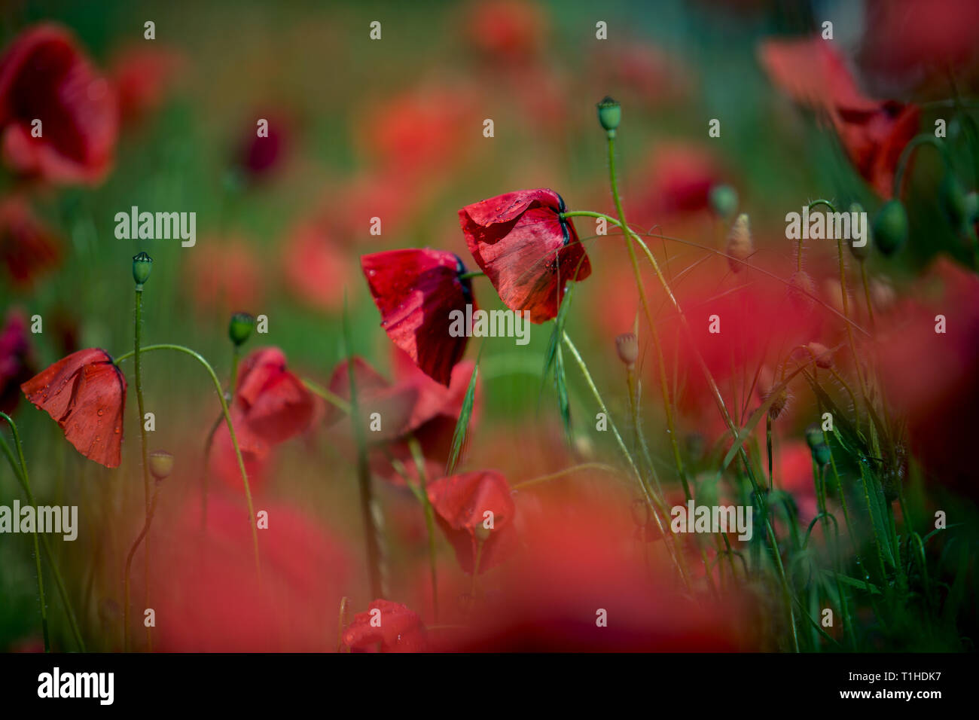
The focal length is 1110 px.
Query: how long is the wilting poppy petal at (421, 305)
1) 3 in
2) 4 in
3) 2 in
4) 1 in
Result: 3)
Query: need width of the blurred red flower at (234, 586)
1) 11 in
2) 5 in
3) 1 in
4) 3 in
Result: 4)
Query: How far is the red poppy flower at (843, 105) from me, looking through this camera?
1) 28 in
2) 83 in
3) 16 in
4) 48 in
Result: 3)
